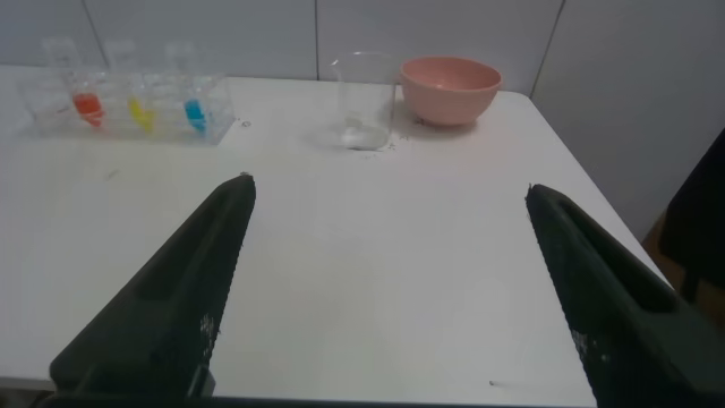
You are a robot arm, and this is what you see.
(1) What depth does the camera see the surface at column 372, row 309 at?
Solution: That's 30.0 centimeters.
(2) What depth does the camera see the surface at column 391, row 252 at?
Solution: That's 35.1 centimeters.
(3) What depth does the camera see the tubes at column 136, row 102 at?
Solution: That's 47.1 centimeters.
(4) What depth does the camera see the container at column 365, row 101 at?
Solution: That's 45.2 centimeters.
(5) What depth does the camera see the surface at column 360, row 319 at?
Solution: That's 29.3 centimeters.
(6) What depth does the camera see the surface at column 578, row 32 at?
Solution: That's 61.2 centimeters.
